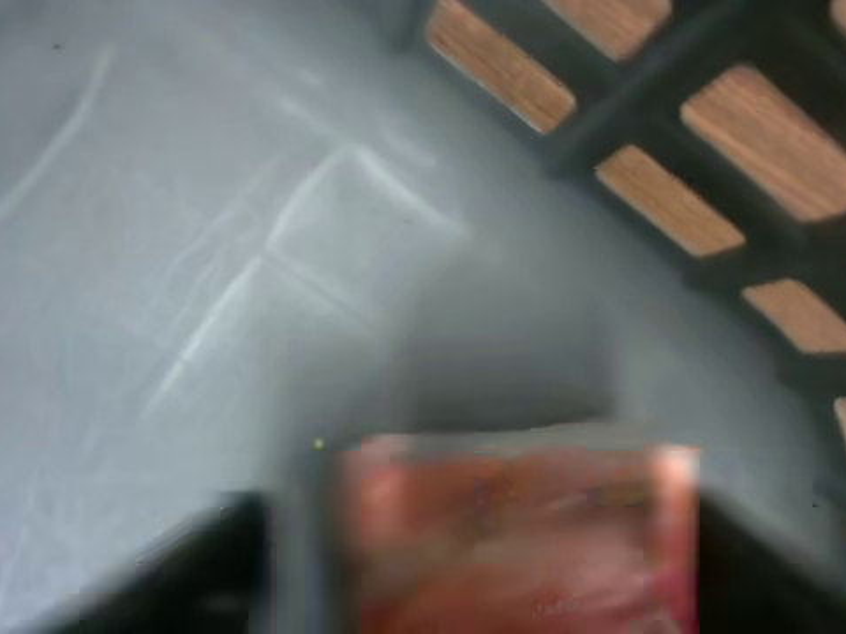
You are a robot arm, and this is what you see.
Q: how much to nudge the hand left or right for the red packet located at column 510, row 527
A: Right by 0.5 cm
